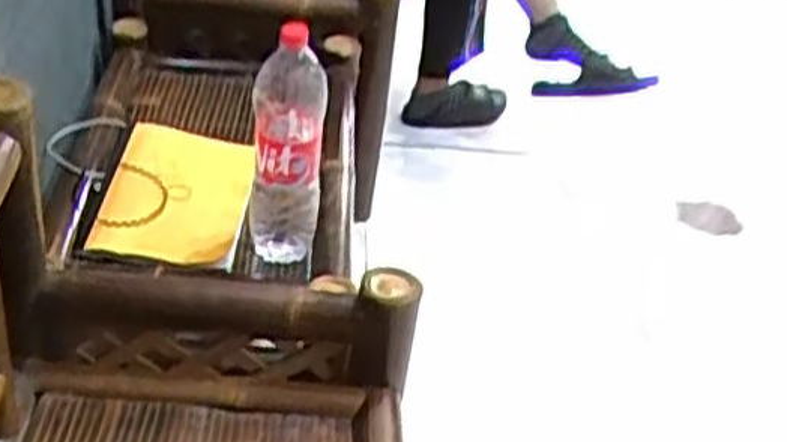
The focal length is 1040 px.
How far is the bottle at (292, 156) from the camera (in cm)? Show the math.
Endpoints: (292, 21), (286, 264)
Physical span: about 30.9 cm
Span in the image = sqrt((292 - 286)^2 + (264 - 21)^2) = 243 px
Distance = focal length * physical span / span in the image = 1040 * 30.9 / 243 = 132.2 cm
